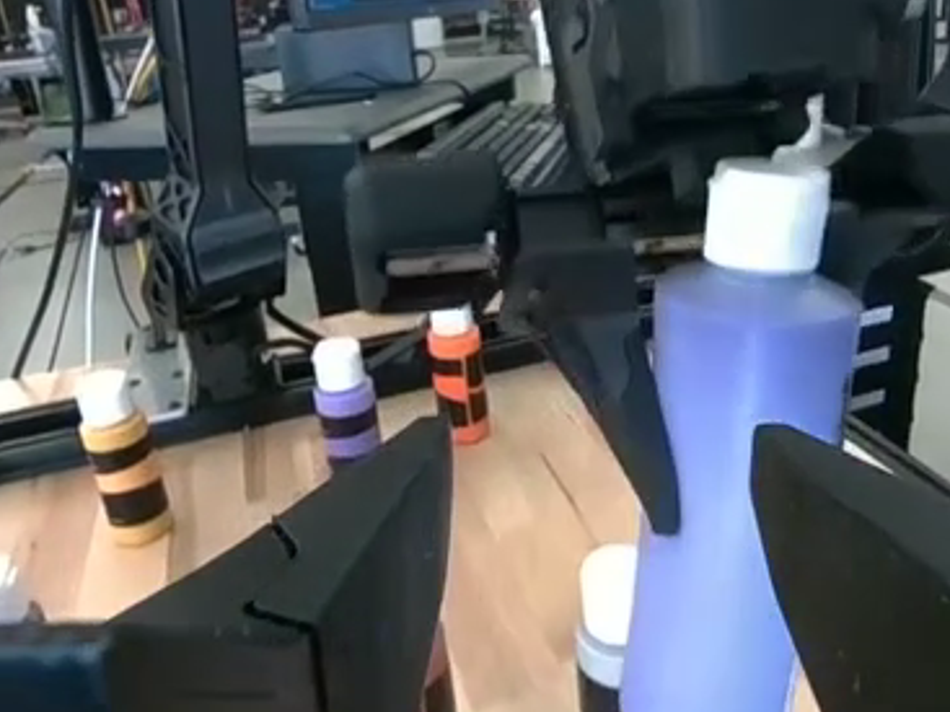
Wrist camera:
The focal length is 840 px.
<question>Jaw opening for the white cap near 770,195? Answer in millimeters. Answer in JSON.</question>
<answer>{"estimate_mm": 26}</answer>
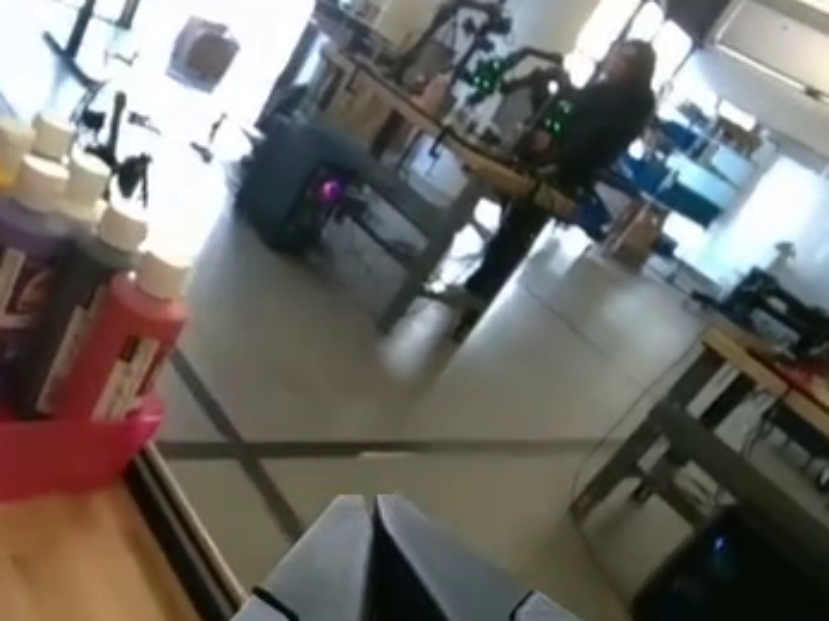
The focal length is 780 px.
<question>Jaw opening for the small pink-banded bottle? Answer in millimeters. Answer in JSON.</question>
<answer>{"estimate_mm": 45}</answer>
